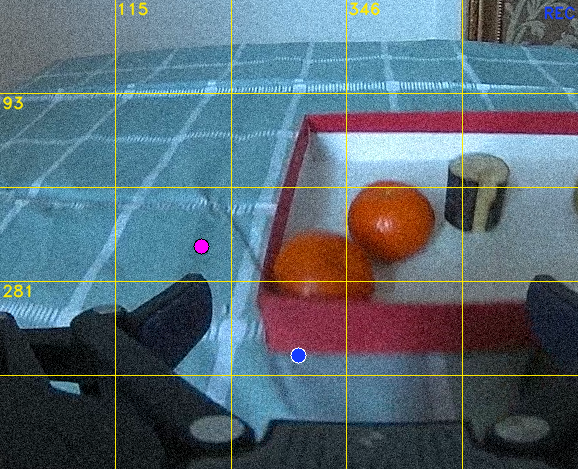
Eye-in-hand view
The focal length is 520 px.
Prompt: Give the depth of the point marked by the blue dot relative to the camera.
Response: Around 21.9cm

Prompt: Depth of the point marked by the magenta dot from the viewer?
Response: Around 28.9cm

